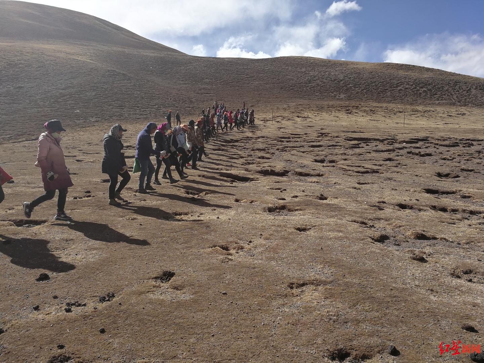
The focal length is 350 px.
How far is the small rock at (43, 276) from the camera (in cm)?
463.7
